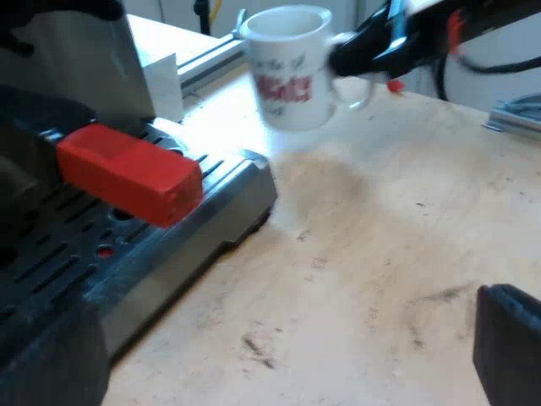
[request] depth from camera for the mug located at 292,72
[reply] 45.6 centimeters
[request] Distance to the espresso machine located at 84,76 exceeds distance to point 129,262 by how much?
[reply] 7.6 centimeters
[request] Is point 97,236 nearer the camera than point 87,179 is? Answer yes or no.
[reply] No
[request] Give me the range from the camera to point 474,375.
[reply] 32.6 centimeters
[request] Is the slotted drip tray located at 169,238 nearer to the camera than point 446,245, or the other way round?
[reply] The slotted drip tray located at 169,238
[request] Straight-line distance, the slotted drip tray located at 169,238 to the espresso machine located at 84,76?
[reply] 15.1 centimeters
